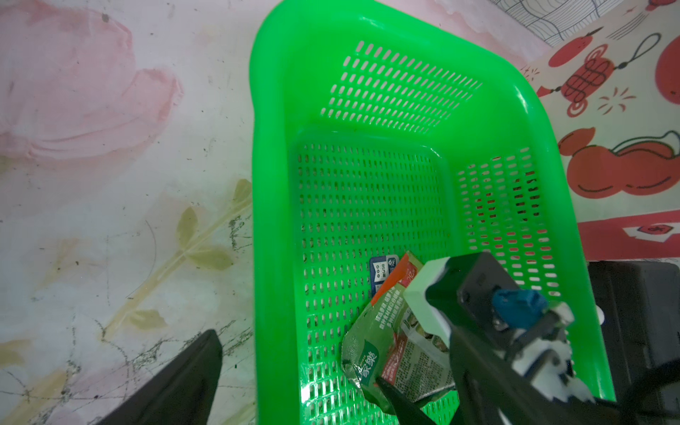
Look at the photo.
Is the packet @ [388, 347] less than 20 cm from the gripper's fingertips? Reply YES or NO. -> YES
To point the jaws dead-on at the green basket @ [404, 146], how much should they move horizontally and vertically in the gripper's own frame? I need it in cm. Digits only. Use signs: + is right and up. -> [+7.7, +2.4]
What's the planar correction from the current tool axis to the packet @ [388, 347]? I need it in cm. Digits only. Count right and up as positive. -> [+4.4, -10.1]
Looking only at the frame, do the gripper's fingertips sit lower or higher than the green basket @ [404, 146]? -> lower
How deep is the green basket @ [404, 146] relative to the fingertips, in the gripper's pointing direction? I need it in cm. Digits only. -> 20.4
